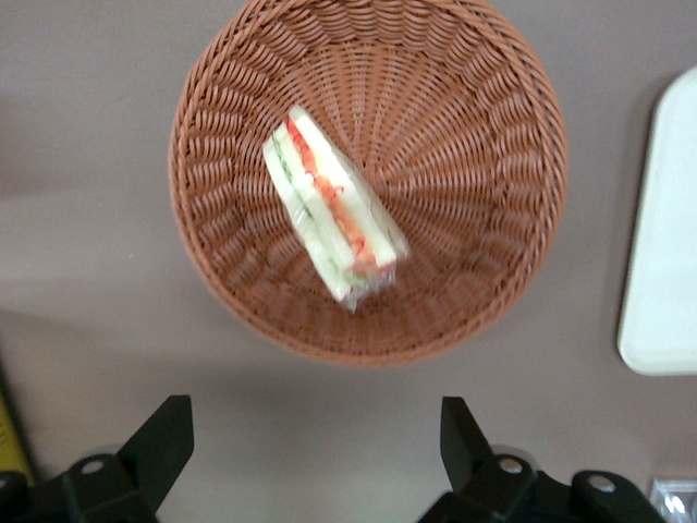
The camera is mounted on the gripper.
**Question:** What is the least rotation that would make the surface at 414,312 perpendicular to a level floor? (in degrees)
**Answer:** 38

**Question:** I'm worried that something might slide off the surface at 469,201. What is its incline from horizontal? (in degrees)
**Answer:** 4

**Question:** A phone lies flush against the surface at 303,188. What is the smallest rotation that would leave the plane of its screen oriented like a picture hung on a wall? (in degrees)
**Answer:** 48

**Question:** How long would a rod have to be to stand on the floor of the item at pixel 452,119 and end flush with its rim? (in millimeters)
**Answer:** 43

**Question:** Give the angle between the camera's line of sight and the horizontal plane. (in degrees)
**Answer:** 71

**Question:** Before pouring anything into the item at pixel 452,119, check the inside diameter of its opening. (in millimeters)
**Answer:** 276

